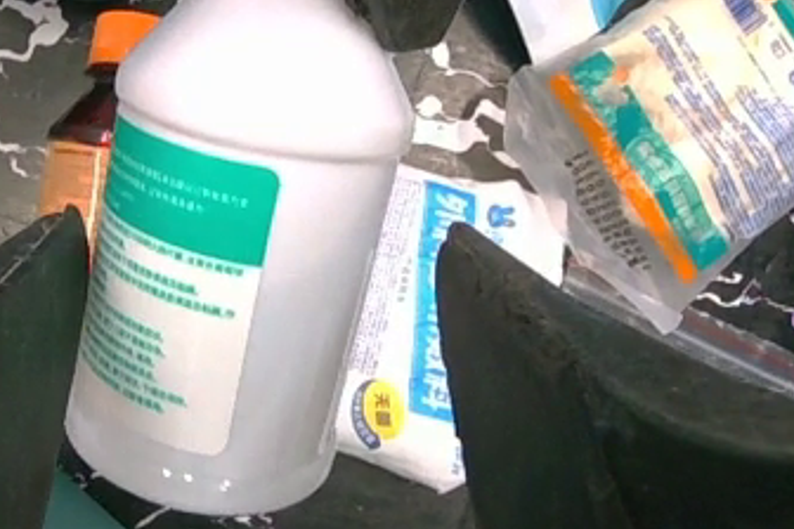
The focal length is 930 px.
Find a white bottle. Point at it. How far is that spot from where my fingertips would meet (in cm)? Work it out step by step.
Where the fingertips would meet: pixel (257, 247), depth ≈ 14.9 cm
White bottle: pixel (263, 140), depth ≈ 12.2 cm
Ahead = object depth - fingertip depth = 12.2 - 14.9 = -2.7 cm
Right of the fingertips ≈ 0.1 cm
Down from the fingertips ≈ -1.7 cm
Total distance = √(ahead² + right² + down²) = √((-2.7)² + 0.1² + (-1.7)²) = 3.2 cm
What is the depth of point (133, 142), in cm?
13.0
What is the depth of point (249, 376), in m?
0.13
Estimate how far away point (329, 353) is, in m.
0.14
